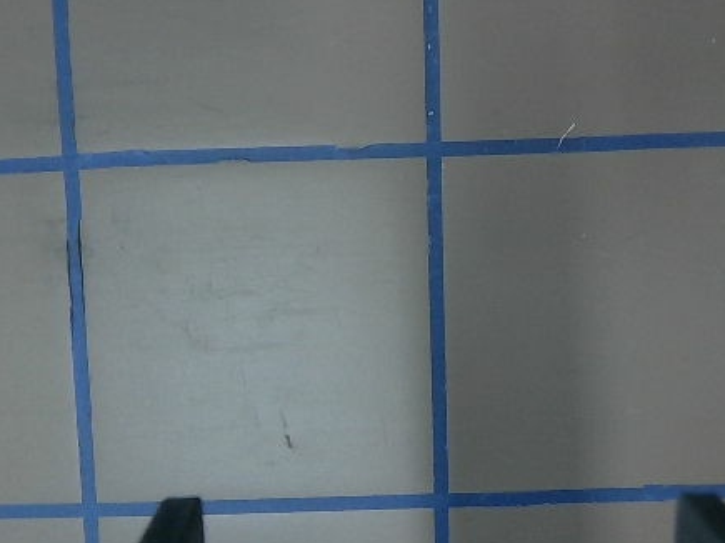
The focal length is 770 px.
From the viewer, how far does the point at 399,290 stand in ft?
1.698

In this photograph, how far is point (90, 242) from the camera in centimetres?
51.9

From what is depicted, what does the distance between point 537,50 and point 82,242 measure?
1.074 feet

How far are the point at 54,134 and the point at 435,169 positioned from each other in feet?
0.833

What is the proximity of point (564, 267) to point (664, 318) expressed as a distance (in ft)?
0.249

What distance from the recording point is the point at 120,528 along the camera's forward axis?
1.785 feet

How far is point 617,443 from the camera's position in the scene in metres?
0.526

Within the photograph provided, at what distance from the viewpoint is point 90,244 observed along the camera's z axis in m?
0.520

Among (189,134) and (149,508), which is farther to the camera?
(149,508)

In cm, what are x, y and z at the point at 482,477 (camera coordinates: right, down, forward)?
(8.2, 14.0, 53.2)

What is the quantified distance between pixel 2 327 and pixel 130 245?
10.4cm

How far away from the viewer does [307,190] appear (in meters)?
0.511

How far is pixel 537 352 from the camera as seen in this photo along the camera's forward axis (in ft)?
1.706

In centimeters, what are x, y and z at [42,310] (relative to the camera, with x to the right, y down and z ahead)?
(-21.6, 2.6, 52.6)

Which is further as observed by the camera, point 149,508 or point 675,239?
point 149,508

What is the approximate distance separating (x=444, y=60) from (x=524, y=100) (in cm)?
5.9

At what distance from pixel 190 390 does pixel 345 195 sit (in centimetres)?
16.9

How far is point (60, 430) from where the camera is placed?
1.759ft

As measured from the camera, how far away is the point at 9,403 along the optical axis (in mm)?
535

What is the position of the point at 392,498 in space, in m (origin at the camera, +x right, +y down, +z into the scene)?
(0.021, 0.155, 0.536)
